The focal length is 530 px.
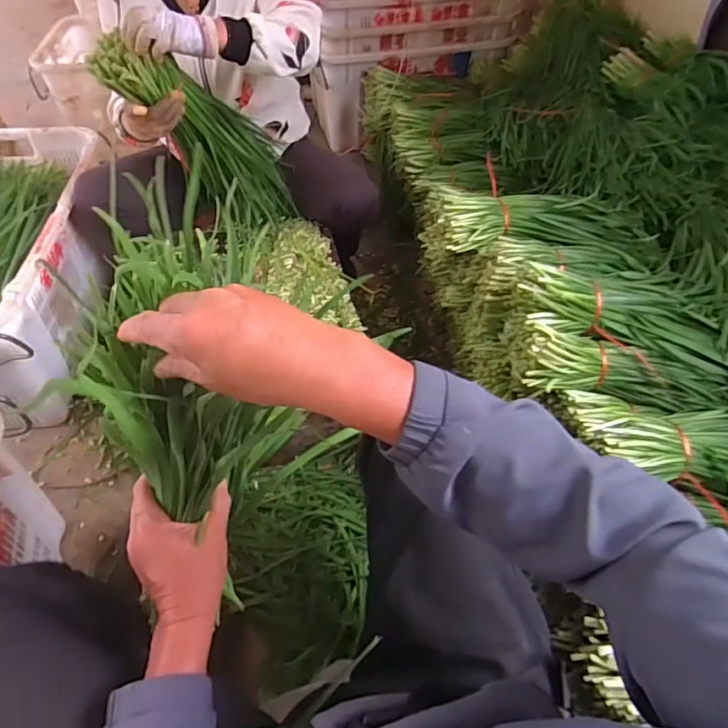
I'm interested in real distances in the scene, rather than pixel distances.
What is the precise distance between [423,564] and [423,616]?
0.048m

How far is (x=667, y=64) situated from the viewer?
4.019 feet

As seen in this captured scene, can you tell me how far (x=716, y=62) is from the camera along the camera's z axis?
114.1cm

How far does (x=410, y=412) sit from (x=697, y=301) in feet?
2.480

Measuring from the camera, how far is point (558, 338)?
0.804m

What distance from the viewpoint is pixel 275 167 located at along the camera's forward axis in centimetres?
117.4

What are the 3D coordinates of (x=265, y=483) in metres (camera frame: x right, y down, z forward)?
(-0.198, 0.233, 1.089)

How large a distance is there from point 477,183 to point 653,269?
1.860 ft

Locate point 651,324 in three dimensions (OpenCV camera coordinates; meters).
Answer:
(0.451, -0.067, 0.837)

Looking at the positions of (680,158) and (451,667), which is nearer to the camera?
(451,667)

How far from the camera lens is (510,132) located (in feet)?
4.618

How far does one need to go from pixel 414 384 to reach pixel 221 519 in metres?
0.276

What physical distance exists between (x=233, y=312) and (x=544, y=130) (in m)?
1.311

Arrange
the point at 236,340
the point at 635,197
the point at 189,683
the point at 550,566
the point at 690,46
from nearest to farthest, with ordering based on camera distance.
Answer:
the point at 236,340 < the point at 550,566 < the point at 189,683 < the point at 635,197 < the point at 690,46

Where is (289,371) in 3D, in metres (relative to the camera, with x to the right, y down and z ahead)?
(-0.047, 0.003, 0.336)

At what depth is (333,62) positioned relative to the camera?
1562 mm

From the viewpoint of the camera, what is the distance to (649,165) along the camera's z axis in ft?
3.549

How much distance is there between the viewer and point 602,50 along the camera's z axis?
1266 mm

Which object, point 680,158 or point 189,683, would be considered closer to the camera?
point 189,683

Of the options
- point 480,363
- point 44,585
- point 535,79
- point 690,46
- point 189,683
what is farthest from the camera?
point 535,79

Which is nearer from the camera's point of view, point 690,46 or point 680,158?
point 680,158

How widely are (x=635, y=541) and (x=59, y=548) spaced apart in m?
1.007

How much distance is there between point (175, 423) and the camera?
1.380 feet
